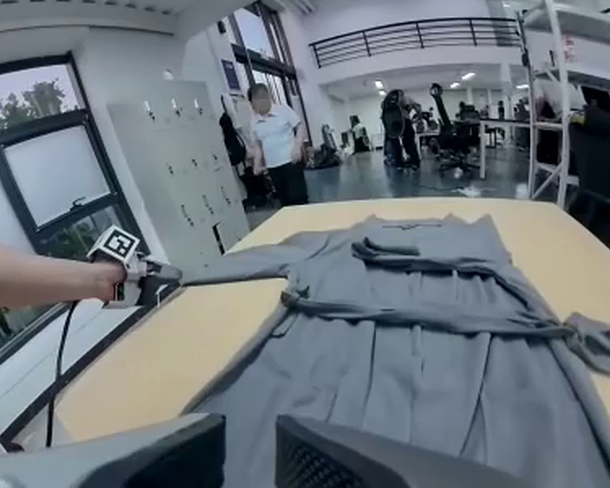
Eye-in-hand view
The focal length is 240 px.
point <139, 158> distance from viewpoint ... 179 cm.
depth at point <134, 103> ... 158 cm.
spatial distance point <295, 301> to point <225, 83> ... 387 cm.
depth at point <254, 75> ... 457 cm.
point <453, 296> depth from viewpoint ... 35 cm.
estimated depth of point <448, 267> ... 40 cm.
